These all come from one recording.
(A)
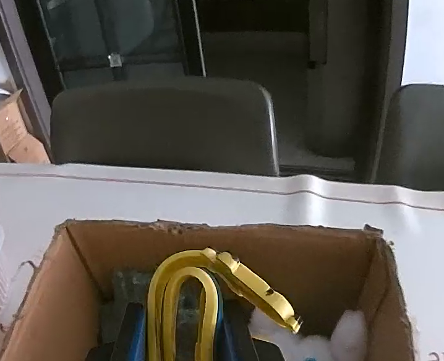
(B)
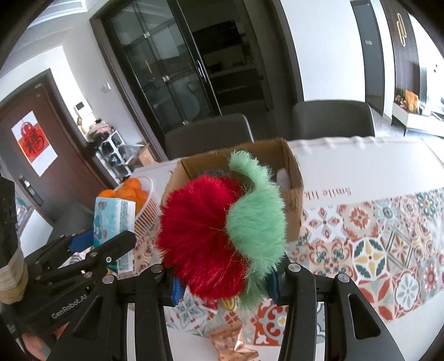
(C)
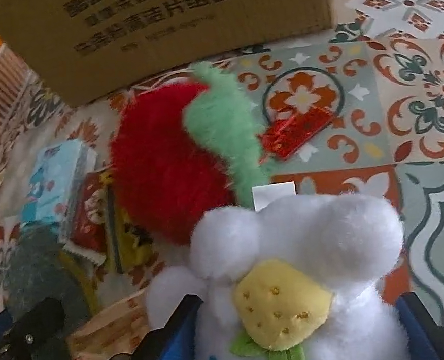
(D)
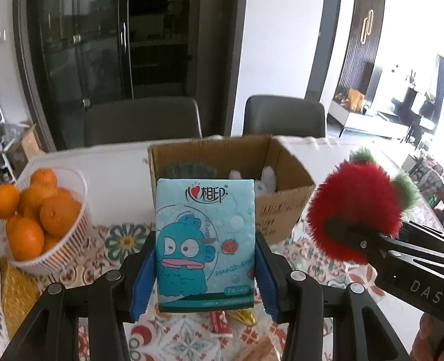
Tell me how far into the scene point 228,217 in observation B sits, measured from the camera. roughly 7.5 centimeters
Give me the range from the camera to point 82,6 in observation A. roughly 134.8 centimeters
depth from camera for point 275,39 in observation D roughly 115.1 centimeters
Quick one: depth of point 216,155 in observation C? roughly 12.2 centimeters
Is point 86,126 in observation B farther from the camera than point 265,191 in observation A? yep
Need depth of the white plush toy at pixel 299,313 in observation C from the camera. roughly 7.3 centimeters
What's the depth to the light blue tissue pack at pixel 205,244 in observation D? roughly 9.6 centimeters
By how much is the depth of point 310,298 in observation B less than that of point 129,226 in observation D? 32.4 centimeters
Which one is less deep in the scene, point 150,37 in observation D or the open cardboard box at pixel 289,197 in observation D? the open cardboard box at pixel 289,197 in observation D
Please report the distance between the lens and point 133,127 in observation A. roughly 56.2 centimeters
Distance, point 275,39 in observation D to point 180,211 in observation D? roughly 148.9 centimeters
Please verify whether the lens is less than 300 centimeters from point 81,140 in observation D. yep
